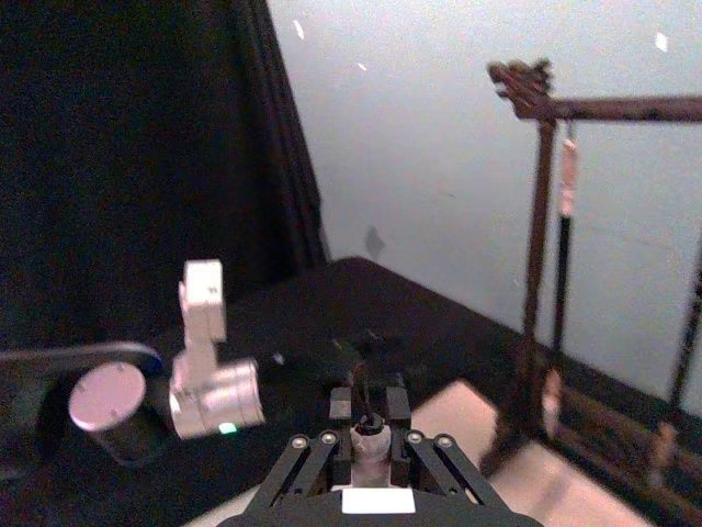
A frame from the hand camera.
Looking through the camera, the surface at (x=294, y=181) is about 94.7 centimetres away.
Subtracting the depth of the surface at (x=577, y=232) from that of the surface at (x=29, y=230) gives 20.7 centimetres.
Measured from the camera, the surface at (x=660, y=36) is 35.4 centimetres away.
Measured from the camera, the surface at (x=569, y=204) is 28.8 centimetres away.
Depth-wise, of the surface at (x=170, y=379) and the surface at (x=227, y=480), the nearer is the surface at (x=170, y=379).
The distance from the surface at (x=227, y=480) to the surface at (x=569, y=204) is 42.5 centimetres.
